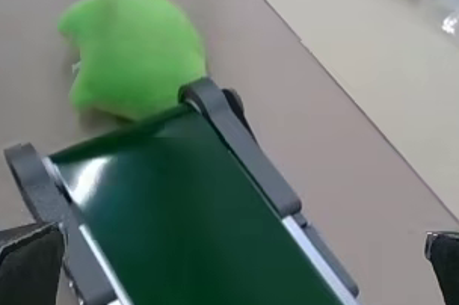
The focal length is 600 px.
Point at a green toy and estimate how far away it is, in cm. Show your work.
Location: (139, 44)
Edges: (80, 63), (201, 42)
Size in pixels = sqrt((201 - 80)^2 + (63 - 42)^2) = 123 px
Physical size ≈ 7.3 cm
Depth = focal length * physical size / size in pixels = 600 * 7.3 / 123 = 35.6 cm
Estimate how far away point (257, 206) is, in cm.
27.4
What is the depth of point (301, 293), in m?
0.254
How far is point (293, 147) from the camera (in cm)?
38.3
